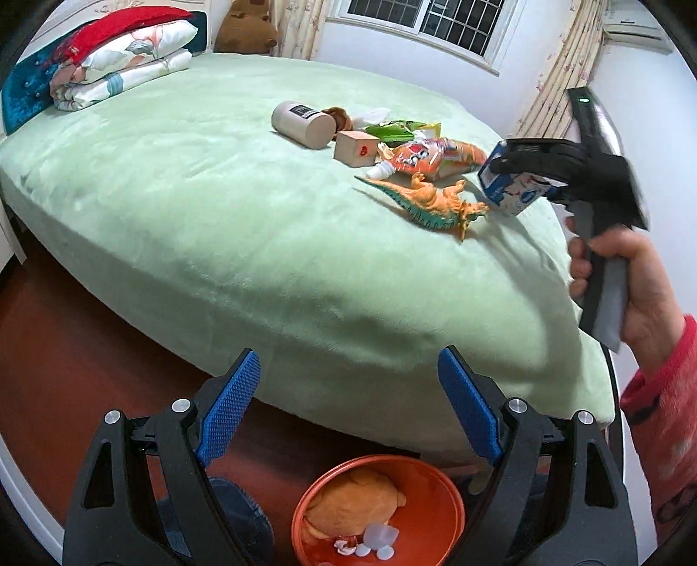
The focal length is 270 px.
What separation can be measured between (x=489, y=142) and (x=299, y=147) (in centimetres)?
66.1

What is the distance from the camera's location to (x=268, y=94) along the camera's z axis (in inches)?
18.66

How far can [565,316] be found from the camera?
0.217 metres

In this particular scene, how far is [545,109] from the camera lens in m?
1.407

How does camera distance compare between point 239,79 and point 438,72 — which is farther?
point 438,72

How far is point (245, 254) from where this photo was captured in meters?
0.188

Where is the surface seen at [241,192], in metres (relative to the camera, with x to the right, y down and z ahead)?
(-0.095, -0.080, 0.211)

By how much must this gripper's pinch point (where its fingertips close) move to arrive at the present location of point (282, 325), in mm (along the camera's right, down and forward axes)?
(-53, -2, 76)

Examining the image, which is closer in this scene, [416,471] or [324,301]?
[324,301]

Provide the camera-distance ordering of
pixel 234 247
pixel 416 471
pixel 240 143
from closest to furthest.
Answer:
pixel 234 247, pixel 240 143, pixel 416 471

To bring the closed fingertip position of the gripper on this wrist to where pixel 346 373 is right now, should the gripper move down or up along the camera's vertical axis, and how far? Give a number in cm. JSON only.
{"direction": "down", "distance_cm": 4.3}

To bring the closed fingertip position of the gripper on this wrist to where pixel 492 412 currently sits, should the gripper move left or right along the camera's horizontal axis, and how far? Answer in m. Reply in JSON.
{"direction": "right", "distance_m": 0.044}

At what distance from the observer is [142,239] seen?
0.193 m

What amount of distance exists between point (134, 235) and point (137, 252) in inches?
0.68

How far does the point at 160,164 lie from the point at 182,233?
0.383 feet

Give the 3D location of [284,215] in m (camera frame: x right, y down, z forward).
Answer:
(-0.053, -0.054, 0.203)

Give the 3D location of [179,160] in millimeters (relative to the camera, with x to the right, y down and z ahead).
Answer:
(-190, -137, 229)

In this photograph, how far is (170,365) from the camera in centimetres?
58.2

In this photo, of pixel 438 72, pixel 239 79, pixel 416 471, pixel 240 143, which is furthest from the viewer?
pixel 438 72

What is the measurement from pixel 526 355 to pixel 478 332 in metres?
0.061

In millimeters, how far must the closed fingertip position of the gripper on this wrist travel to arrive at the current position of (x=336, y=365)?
98

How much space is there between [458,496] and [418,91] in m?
1.526

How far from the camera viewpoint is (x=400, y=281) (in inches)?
7.51

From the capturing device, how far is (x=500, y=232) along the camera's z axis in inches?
10.61

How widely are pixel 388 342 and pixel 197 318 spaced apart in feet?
0.592

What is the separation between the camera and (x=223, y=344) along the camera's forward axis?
0.245 m

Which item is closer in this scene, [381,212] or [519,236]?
[381,212]
